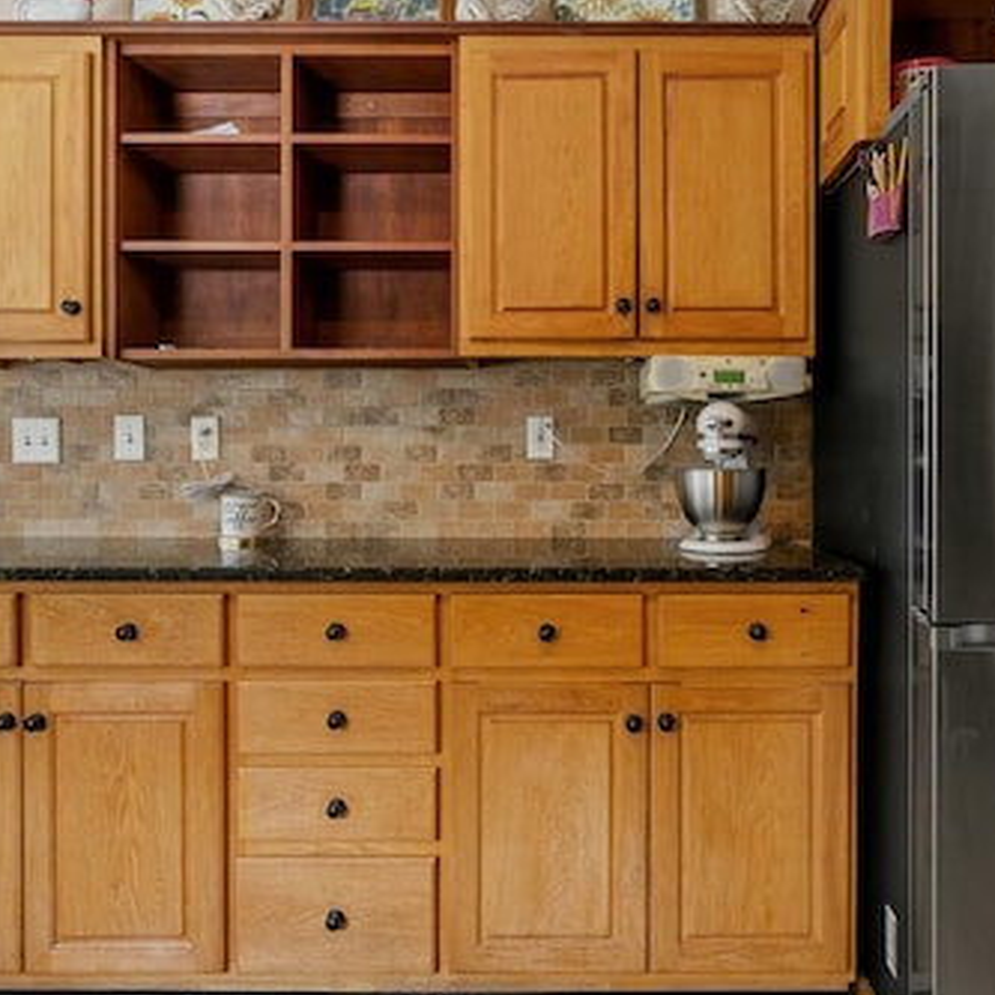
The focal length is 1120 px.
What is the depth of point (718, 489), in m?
2.502
